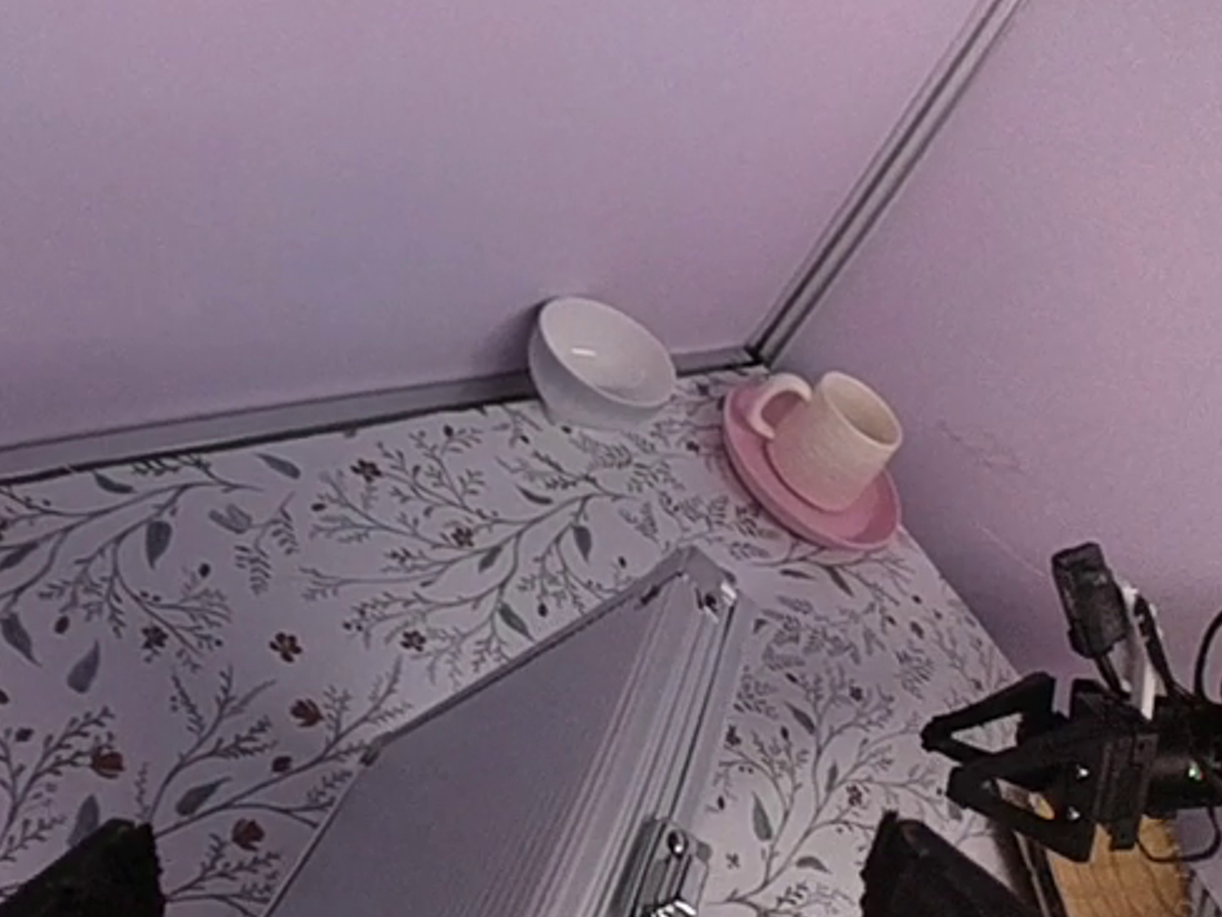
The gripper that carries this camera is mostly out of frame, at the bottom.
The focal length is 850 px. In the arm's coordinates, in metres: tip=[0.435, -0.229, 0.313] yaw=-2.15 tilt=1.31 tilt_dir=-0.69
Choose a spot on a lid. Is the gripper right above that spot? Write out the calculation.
Lid: at (482, 903)
Spot straight below the gripper: below the image
Gap right in the image ~ 0.029 m
Gap up in the image ~ 0.027 m
Image right, in the arm's axes = (cos(yaw), sin(yaw)) = (cos(-2.15), sin(-2.15)) = (-0.547, -0.837)
Image up, in the arm's axes = (-sin(yaw), cos(yaw)) = (0.837, -0.547)
Move = gap right * image right + gap up * image up = 0.029 * (-0.547, -0.837) + 0.027 * (0.837, -0.547) = (0.007, -0.039) m
New position = tip + move = (0.435, -0.229) + (0.007, -0.039) = (0.442, -0.268) m
Length of the move = sqrt(0.007**2 + (-0.039)**2) = 0.040 m
Lined up (within 0.02 m)? 0.040 >= 0.02, so no
